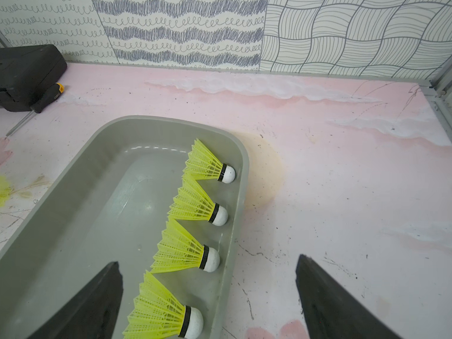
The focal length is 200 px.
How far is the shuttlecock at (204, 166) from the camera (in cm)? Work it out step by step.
Real span ≈ 6.7 cm
Edge pixels: (188, 153), (222, 181)
Apparent span = sqrt((222 - 188)^2 + (181 - 153)^2) = 44 px
Depth = focal length * real span / apparent span = 200 * 6.7 / 44 = 30.5 cm
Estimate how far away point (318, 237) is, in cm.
26.7
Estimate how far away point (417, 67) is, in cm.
43.7
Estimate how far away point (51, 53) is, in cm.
52.1
